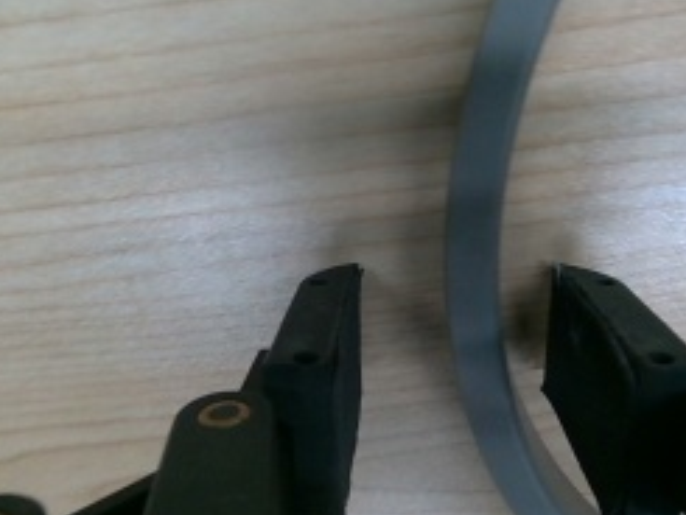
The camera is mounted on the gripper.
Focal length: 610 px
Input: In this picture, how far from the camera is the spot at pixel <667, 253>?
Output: 98 mm
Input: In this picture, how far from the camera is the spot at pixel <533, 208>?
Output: 97 mm
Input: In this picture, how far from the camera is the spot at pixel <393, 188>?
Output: 99 mm
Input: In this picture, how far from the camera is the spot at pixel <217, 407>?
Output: 68 mm
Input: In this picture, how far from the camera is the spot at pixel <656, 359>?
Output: 67 mm
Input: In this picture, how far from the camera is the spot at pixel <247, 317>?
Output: 111 mm
